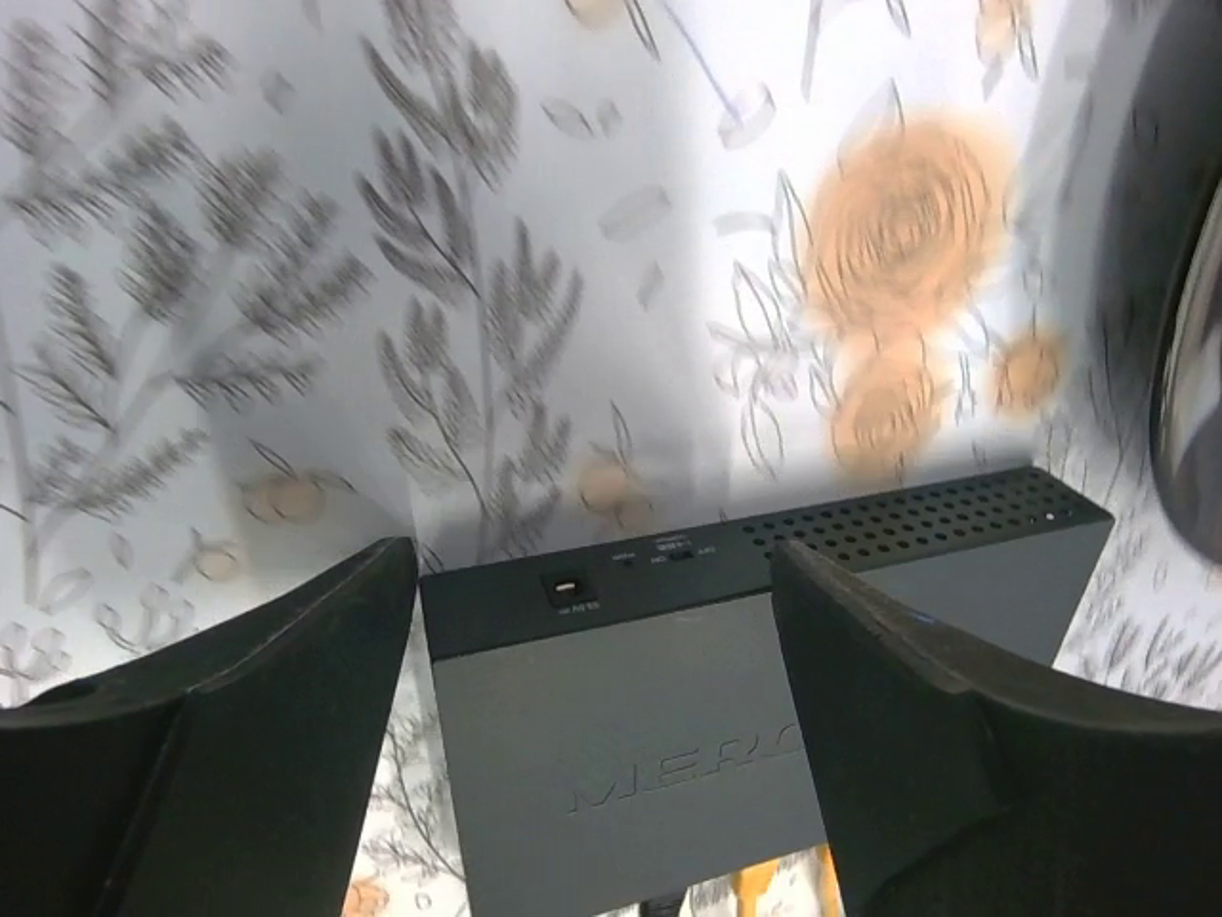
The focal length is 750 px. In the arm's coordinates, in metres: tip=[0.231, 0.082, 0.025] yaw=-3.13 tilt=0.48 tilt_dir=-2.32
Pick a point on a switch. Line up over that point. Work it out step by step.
Switch: at (650, 747)
Spot straight below the gripper: (572, 526)
Offset right in the picture: about 0.009 m
Offset up in the picture: about -0.045 m
Picture right, in the arm's axes = (cos(yaw), sin(yaw)) = (cos(-3.13), sin(-3.13)) = (-1.000, -0.012)
Picture up, in the arm's axes = (-sin(yaw), cos(yaw)) = (0.012, -1.000)
Move = offset right * picture right + offset up * picture up = 0.009 * (-1.000, -0.012) + (-0.045) * (0.012, -1.000) = (-0.010, 0.045) m
Target = tip + move = (0.231, 0.082) + (-0.010, 0.045) = (0.221, 0.127) m
Distance to move = sqrt((-0.010)^2 + 0.045^2) = 0.046 m
Lined up before moving (within 0.02 m)? 0.046 >= 0.02, so no
